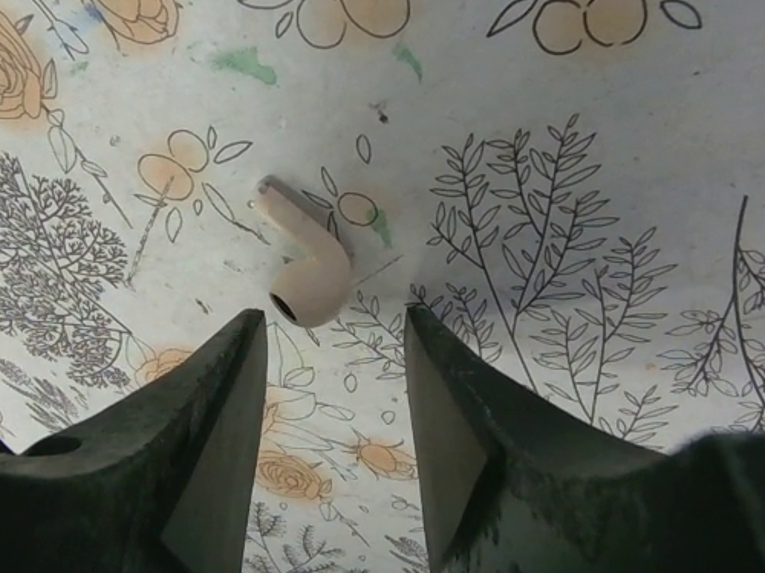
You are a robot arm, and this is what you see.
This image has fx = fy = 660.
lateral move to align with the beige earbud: Left by 0.5 centimeters.
